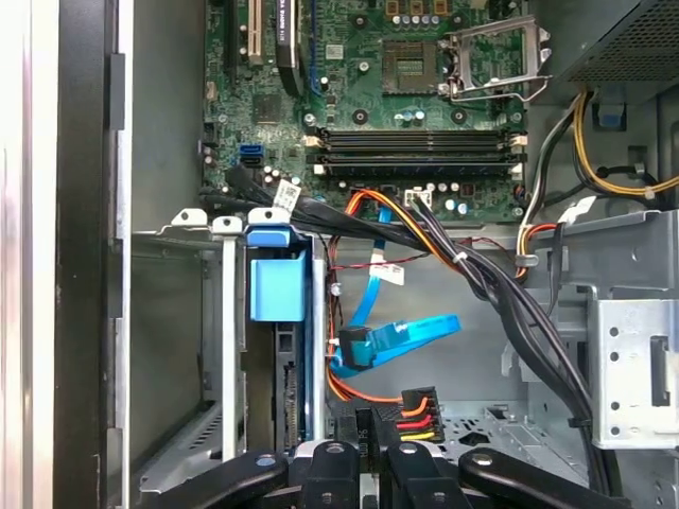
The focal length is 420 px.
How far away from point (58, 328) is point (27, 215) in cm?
24.2

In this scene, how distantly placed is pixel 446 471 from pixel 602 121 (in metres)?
0.326

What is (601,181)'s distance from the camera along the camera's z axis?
28.1cm

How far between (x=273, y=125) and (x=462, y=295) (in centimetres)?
19.7

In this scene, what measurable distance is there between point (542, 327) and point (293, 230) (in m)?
0.147

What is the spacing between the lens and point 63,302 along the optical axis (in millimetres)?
162

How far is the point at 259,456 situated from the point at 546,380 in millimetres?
159

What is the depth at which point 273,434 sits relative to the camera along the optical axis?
0.181 meters

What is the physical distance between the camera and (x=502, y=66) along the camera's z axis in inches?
12.45

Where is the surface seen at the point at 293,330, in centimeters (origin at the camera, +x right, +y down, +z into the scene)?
(-1.9, 3.0, 18.1)

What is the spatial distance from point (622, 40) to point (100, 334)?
1.004 feet

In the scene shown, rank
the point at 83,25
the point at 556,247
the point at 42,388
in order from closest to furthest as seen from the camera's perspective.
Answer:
the point at 83,25 < the point at 556,247 < the point at 42,388

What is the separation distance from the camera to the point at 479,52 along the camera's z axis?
0.318 meters

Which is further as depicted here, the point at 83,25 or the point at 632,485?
the point at 632,485

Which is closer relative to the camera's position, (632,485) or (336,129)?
(632,485)

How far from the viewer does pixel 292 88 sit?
0.282 metres

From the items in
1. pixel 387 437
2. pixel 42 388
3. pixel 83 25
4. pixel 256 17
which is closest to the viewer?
pixel 387 437

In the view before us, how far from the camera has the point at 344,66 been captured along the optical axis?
32.2 cm

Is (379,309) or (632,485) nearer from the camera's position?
(632,485)

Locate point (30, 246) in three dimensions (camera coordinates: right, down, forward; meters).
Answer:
(-0.253, -0.011, 0.343)

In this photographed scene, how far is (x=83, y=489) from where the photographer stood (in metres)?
0.160

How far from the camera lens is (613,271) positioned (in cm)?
21.2

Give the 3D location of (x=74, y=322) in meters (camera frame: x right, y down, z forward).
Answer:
(-0.102, 0.025, 0.162)
